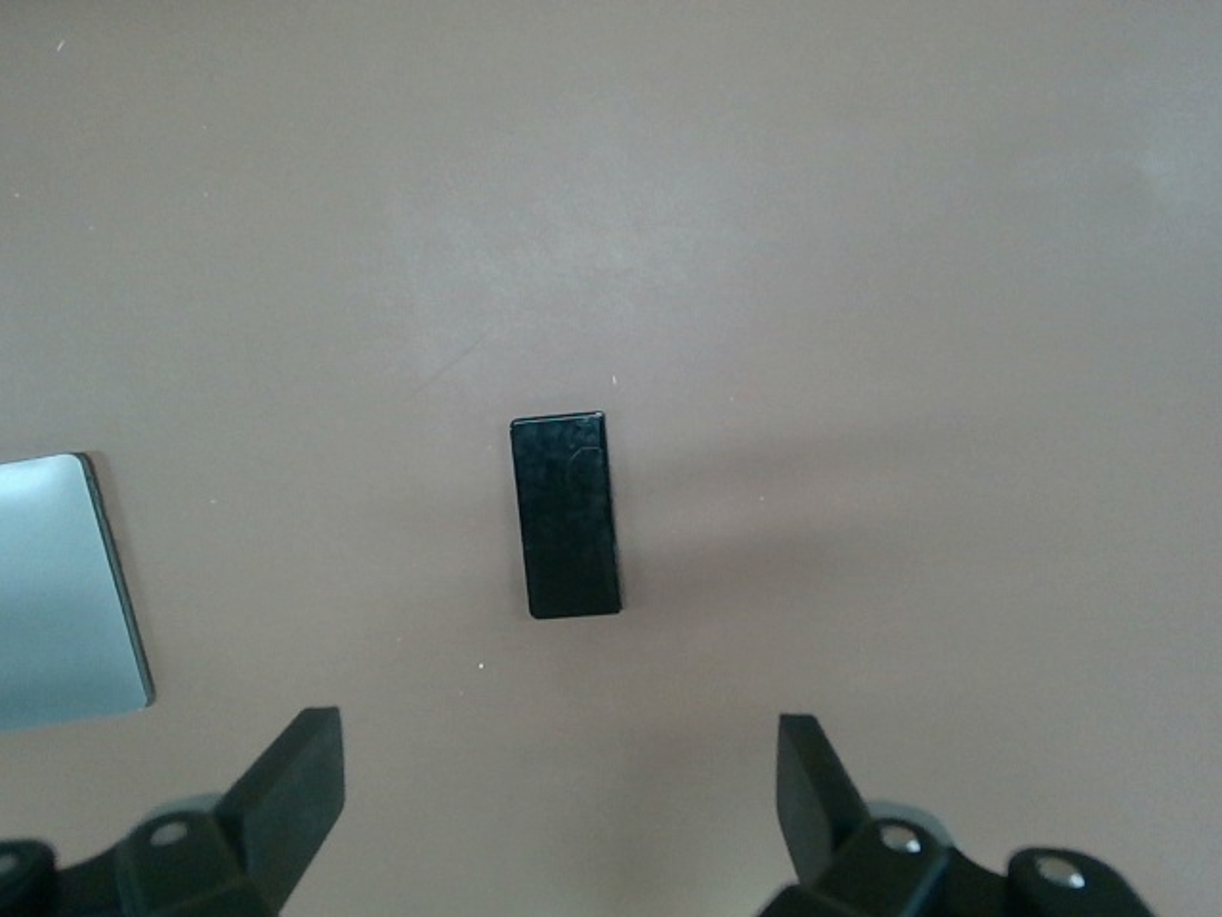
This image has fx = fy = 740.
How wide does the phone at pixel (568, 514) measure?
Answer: 7.0 cm
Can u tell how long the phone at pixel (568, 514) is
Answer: 15.8 cm
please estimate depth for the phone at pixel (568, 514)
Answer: 56.7 cm
